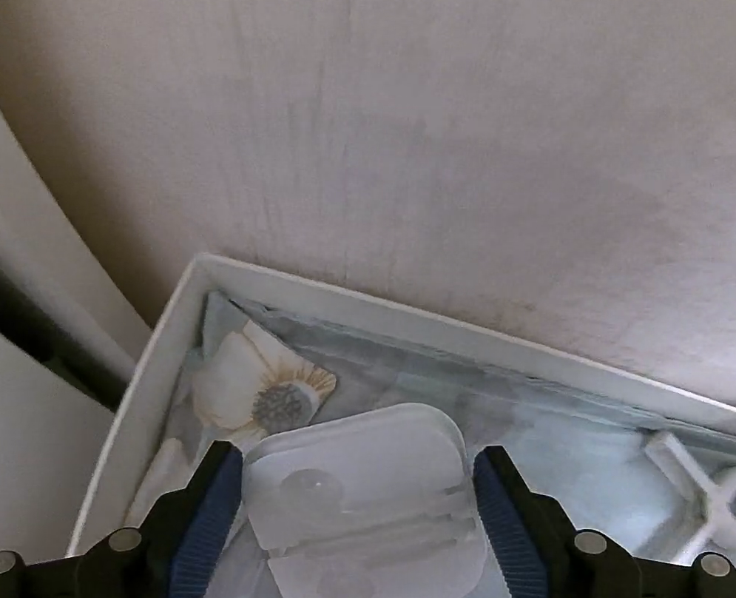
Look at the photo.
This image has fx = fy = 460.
Depth of the spot at (246,468) from the viewer? Report lengths in metres. Answer in a sentence. As far as I can tell, the spot at (246,468) is 0.105 meters from the camera.
Range to the spot at (327,507)? Report lengths in metres. Tell me briefly. The spot at (327,507) is at a depth of 0.104 meters.
What distance is there between the spot at (327,507) and the spot at (246,468)? Report lengths in metres. Answer in a sentence. The real-world distance between the spot at (327,507) and the spot at (246,468) is approximately 0.023 meters.
What's the z-distance of the spot at (302,543) from the camera? Report lengths in metres. Tell me briefly. The depth at the spot at (302,543) is 0.102 meters.
Tell me the distance from the viewpoint to the spot at (555,397). Report lengths in metres. Answer in a sentence. The spot at (555,397) has a depth from the camera of 0.169 meters.
I want to know how far the spot at (120,563) is from the camera. Report lengths in metres. Answer in a sentence. The spot at (120,563) lies at roughly 0.058 meters from the camera.
Please tell me the depth of the spot at (360,481) as seen from the camera. Report lengths in metres. Answer in a sentence. The estimated depth of the spot at (360,481) from the camera is 0.105 meters.
how far away is the spot at (431,193) from the camera in this shot
Report lengths in metres. Tell me briefly. The spot at (431,193) is at a depth of 0.170 meters.
